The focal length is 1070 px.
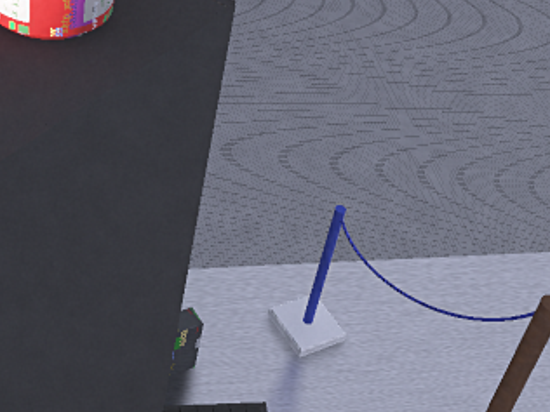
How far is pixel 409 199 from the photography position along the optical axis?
2658 mm

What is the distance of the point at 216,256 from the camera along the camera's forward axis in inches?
94.19

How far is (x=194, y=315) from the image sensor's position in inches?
48.90

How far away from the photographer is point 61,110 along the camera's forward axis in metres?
0.61

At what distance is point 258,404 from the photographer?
1.25 metres

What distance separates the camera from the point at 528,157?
2875 mm

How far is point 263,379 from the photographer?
1294mm

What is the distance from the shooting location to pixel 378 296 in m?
1.43

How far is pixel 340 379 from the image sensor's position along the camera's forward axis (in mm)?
1314
